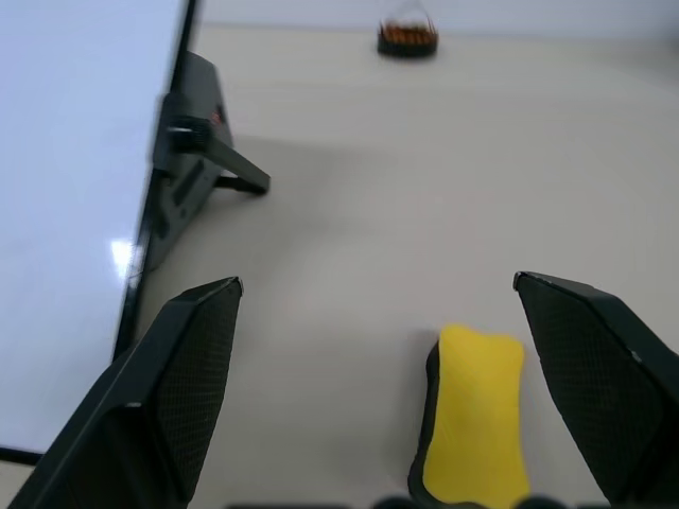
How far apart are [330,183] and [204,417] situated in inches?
8.31

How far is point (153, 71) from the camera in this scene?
0.516 ft

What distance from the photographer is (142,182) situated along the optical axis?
151mm

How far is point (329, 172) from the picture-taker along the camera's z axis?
282 mm

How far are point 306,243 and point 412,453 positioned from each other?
12.0 centimetres

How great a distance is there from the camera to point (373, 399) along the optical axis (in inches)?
6.44

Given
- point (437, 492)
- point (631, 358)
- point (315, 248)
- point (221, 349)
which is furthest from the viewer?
point (315, 248)

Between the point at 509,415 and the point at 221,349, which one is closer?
the point at 221,349

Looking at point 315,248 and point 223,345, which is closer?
point 223,345

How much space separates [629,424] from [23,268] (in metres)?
0.180

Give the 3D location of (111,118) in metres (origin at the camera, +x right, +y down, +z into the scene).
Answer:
(-0.084, -0.051, 0.155)

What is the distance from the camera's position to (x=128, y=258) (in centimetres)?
14.7

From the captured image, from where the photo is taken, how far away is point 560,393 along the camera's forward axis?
0.274 feet

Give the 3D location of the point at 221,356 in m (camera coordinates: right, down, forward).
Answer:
(-0.024, 0.022, 0.088)

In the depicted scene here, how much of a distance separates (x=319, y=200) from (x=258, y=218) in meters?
0.040

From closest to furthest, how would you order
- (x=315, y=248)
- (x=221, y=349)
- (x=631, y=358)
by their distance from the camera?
1. (x=631, y=358)
2. (x=221, y=349)
3. (x=315, y=248)

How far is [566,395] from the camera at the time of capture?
0.266ft

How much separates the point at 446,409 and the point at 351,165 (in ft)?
0.596

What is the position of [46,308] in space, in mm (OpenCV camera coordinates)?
(-102, 19, 145)

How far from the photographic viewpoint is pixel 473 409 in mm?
155

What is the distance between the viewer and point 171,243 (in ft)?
0.709

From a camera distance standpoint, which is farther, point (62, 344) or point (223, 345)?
point (62, 344)

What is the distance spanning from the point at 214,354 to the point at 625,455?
0.073 m
